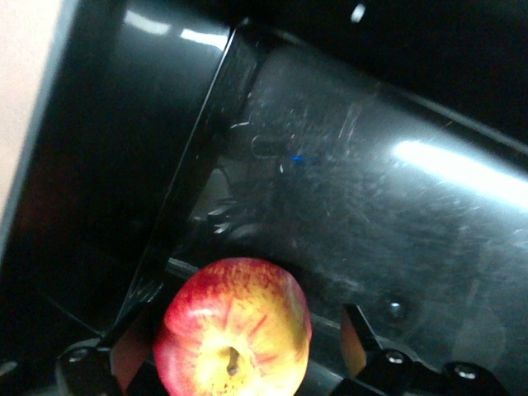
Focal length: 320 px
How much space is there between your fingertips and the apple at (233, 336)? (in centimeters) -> 3.7 cm
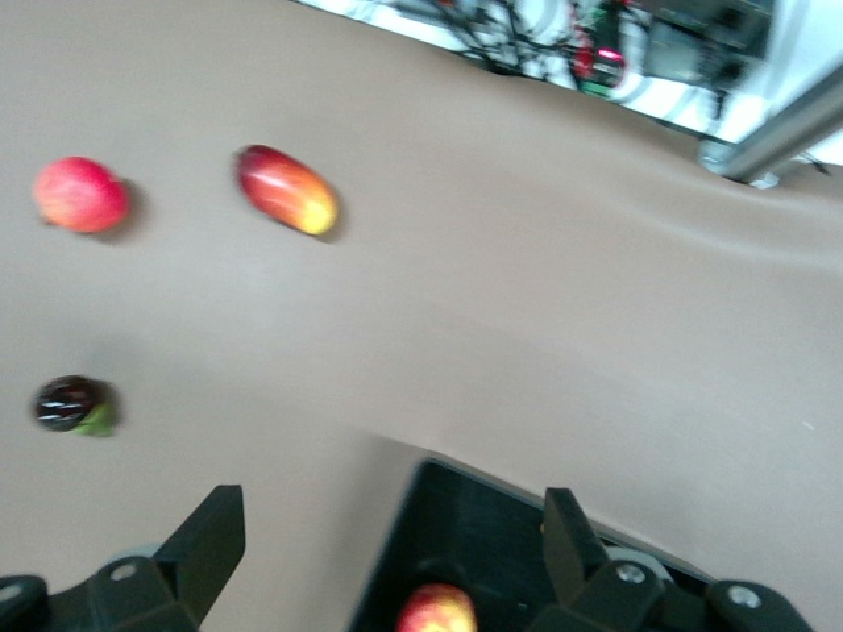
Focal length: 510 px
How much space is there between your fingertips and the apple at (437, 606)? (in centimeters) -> 36.6 cm
